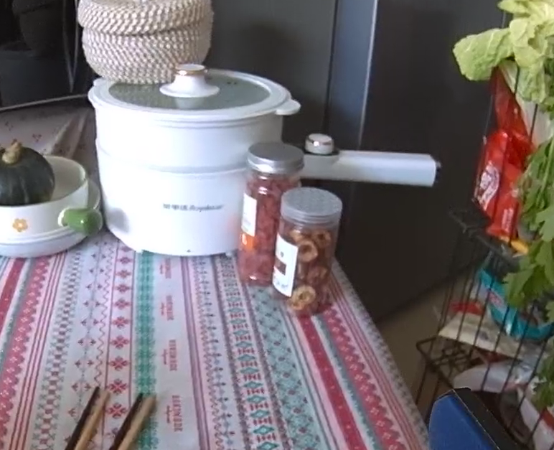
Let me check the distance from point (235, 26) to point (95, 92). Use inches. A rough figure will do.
roughly 15in

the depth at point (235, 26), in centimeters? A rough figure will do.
roughly 89cm

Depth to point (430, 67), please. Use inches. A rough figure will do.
roughly 32in

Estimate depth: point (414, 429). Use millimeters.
roughly 408mm

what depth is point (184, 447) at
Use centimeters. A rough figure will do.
roughly 37cm

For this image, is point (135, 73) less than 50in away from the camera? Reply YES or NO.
YES

